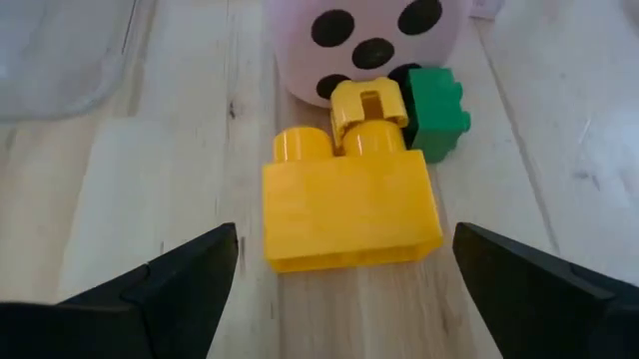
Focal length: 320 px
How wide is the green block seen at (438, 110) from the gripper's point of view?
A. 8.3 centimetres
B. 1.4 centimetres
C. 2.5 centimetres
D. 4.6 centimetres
C
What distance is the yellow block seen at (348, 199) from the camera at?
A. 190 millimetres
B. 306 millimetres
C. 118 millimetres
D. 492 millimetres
C
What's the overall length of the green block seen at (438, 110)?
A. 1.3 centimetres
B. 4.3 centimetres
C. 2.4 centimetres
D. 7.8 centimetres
B
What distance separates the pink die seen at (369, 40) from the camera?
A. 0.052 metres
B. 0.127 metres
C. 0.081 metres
B
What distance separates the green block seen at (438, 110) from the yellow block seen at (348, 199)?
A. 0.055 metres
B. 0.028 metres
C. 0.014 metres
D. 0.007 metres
A
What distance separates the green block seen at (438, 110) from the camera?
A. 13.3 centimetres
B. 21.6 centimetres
A
